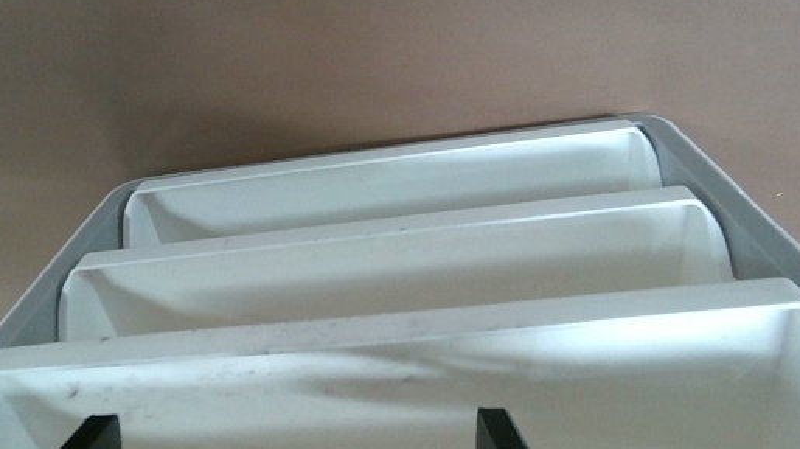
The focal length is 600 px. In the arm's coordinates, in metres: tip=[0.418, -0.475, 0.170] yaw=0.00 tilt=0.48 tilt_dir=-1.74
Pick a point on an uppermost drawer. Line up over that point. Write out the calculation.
Uppermost drawer: at (381, 386)
Spot straight below the gripper: (309, 378)
Error right in the image ≈ 0.021 m
Error up in the image ≈ -0.002 m
Image right, in the arm's axes = (cos(yaw), sin(yaw)) = (cos(0.00), sin(0.00)) = (1.000, 0.000)
Image up, in the arm's axes = (-sin(yaw), cos(yaw)) = (0.000, 1.000)
Move = error right × image right + error up × image up = 0.021 × (1.000, 0.000) + (-0.002) × (0.000, 1.000) = (0.021, -0.002) m
Goal = tip + move = (0.418, -0.475) + (0.021, -0.002) = (0.439, -0.477) m
Length of the move = √(0.021² + (-0.002)²) = 0.021 m
Lined up before the move (within 0.02 m)? 0.021 ≥ 0.02, so no
